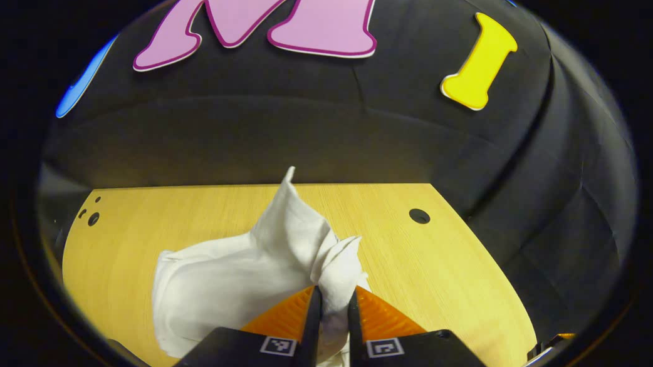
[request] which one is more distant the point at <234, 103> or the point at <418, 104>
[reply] the point at <418, 104>
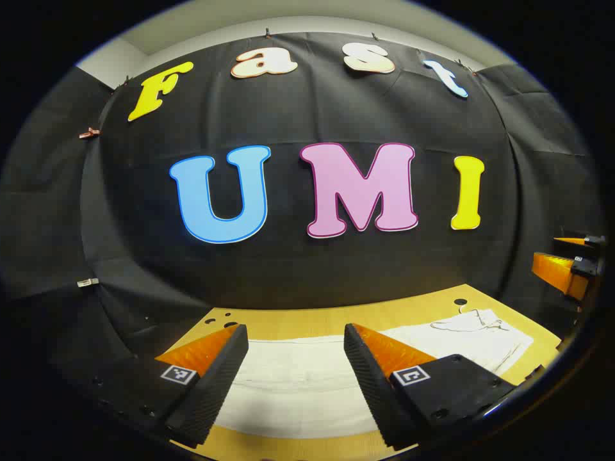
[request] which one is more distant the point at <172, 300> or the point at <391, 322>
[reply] the point at <172, 300>
